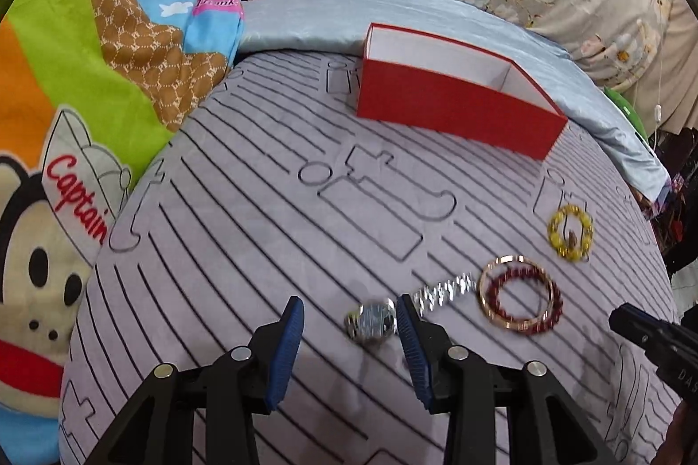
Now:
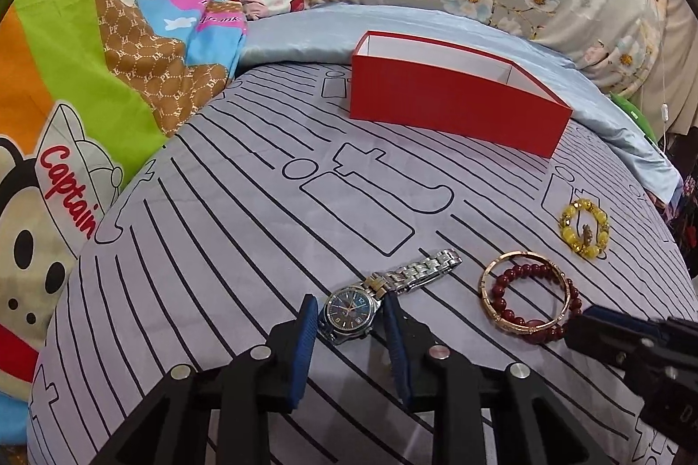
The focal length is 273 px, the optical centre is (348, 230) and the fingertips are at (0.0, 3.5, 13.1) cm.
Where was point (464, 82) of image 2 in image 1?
[468, 89]
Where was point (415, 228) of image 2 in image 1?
[423, 234]
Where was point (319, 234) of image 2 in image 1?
[340, 241]
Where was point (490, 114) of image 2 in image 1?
[491, 119]
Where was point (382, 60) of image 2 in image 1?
[391, 65]
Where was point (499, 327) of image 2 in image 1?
[493, 323]
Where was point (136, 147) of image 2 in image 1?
[142, 145]
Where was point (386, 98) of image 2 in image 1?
[393, 100]
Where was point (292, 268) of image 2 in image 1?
[318, 274]
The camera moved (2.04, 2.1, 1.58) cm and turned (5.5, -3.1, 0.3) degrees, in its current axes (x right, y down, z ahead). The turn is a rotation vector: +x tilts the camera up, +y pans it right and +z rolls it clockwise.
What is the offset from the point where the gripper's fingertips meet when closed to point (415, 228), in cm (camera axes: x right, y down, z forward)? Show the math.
In image 1: (423, 234)
Lens distortion: small
Corrected for the turn = (423, 234) rotated by (-5.5, 3.1, -0.3) degrees = (440, 260)
Parallax in y = 260 - 228 = 32 px
Pixels from centre = 260 - 230 = 30 px
Depth = (focal length * move down - pixels from centre * move ahead) / parallax = (273 * 2.1 - 30 * 1.58) / 32 = (573.3 - 47.4) / 32 = 525.9 / 32 = 16.4 cm
Right of the camera = (x - centre x) * depth / focal length = (415 - 348) * 16.4 / 273 = 4.0 cm
Down from the camera = (y - centre y) * depth / focal length = (228 - 230) * 16.4 / 273 = -0.1 cm
From the fingertips = (right, down, depth) - fingertips = (4.0, -0.1, 16.4) - (0.0, 3.5, 13.1) = (4.0, -3.6, 3.3) cm
Between the fingers? no
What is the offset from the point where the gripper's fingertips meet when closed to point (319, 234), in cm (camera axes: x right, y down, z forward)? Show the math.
In image 1: (340, 241)
Lens distortion: small
Corrected for the turn = (340, 241) rotated by (-5.5, 3.1, -0.3) degrees = (355, 267)
Parallax in x = 355 - 319 = 36 px
Pixels from centre = 355 - 348 = 7 px
Depth = (focal length * move right - pixels from centre * move ahead) / parallax = (273 * 2.04 - 7 * 1.58) / 36 = (556.92 - 11.06) / 36 = 545.86 / 36 = 15.2 cm
Right of the camera = (x - centre x) * depth / focal length = (319 - 348) * 15.2 / 273 = -1.6 cm
Down from the camera = (y - centre y) * depth / focal length = (234 - 230) * 15.2 / 273 = 0.2 cm
From the fingertips = (right, down, depth) - fingertips = (-1.6, 0.2, 15.2) - (0.0, 3.5, 13.1) = (-1.6, -3.3, 2.1) cm
Between the fingers? no
